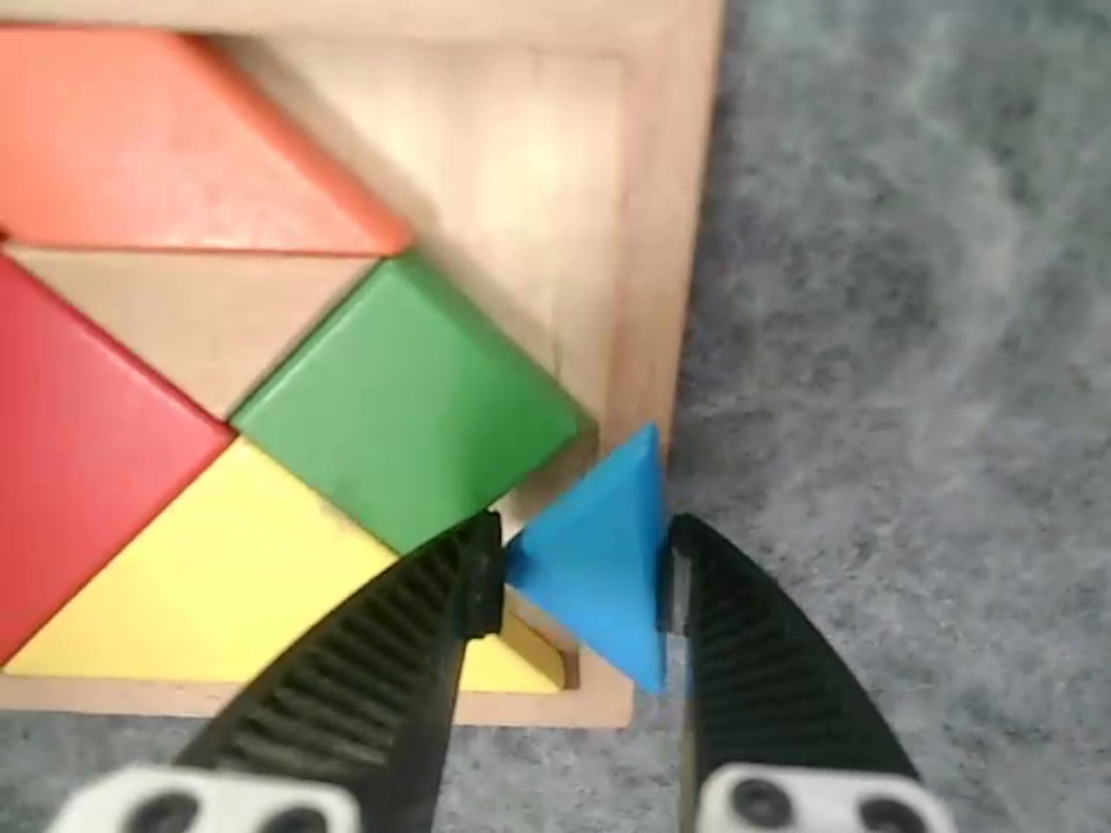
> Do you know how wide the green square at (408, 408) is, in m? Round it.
0.04 m.
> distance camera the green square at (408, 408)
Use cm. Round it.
11 cm.
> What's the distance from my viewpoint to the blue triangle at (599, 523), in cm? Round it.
11 cm.
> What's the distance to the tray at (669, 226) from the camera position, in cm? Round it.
10 cm.
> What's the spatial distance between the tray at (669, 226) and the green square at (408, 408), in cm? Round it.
4 cm.
